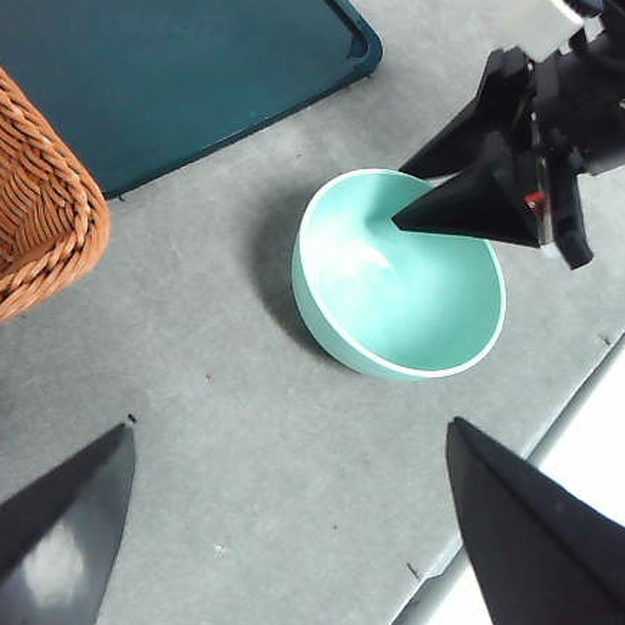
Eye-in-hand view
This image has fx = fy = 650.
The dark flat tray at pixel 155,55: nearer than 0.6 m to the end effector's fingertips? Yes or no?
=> yes
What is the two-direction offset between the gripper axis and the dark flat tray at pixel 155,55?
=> left by 0.087 m, then up by 0.062 m
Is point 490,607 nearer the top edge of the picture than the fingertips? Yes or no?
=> no
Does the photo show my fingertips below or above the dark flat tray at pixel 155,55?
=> below
